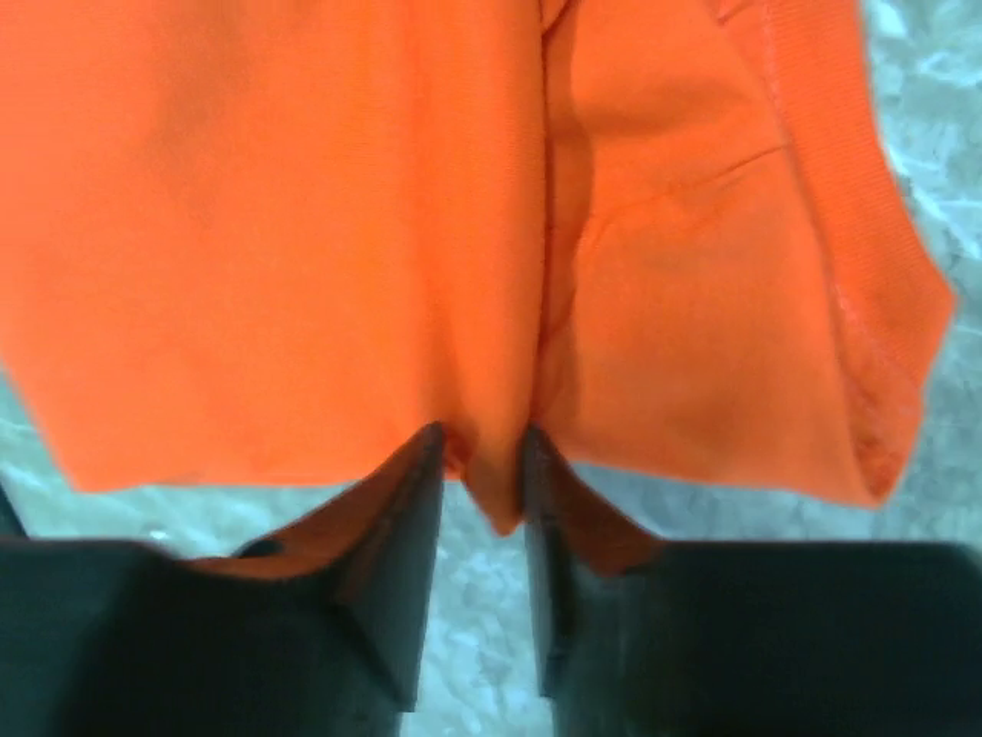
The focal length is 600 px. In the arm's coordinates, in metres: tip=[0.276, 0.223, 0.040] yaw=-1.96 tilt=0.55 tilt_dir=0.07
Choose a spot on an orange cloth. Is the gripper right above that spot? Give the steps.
Orange cloth: pixel (309, 229)
Going straight down, the gripper lands at: (481, 439)
Error right in the image ≈ -0.043 m
Error up in the image ≈ 0.049 m
Image right, in the arm's axes = (cos(yaw), sin(yaw)) = (cos(-1.96), sin(-1.96)) = (-0.379, -0.925)
Image up, in the arm's axes = (-sin(yaw), cos(yaw)) = (0.925, -0.379)
Move = error right · image right + error up · image up = -0.043 · (-0.379, -0.925) + 0.049 · (0.925, -0.379) = (0.062, 0.021) m
New position = tip + move = (0.276, 0.223) + (0.062, 0.021) = (0.338, 0.244) m
Distance to move = √(0.062² + 0.021²) = 0.065 m
Lined up (within 0.02 m)? 0.065 ≥ 0.02, so no
